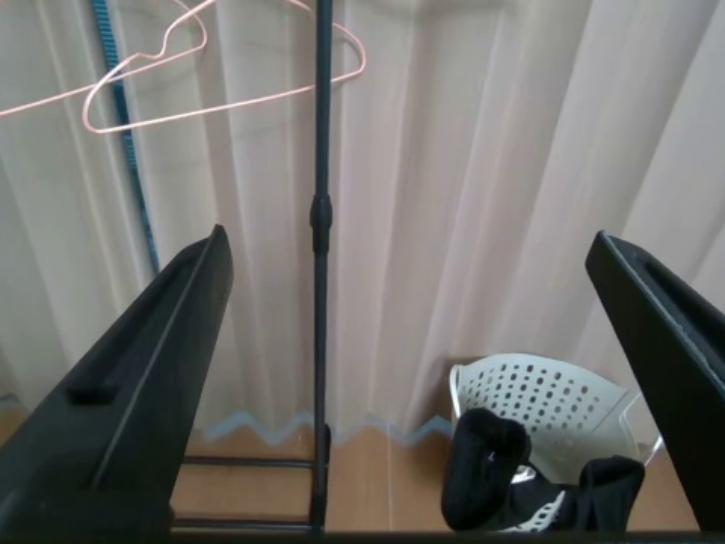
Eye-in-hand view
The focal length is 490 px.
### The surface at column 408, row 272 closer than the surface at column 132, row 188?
no

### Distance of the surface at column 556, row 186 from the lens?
92.6 centimeters

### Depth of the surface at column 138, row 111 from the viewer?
82.8 centimeters

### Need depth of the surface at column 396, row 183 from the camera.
97.5 centimeters

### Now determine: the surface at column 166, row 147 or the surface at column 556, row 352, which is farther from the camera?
the surface at column 556, row 352

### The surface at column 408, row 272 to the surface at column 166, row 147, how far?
54.7 centimeters

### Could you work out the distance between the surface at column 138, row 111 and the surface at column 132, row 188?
16.2 centimeters

